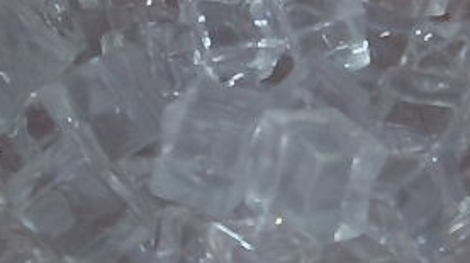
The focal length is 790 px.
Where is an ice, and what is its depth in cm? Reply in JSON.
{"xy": [323, 12], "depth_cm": 20.8}
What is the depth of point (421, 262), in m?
0.168
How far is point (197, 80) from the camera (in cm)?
18.9
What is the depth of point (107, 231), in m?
0.170
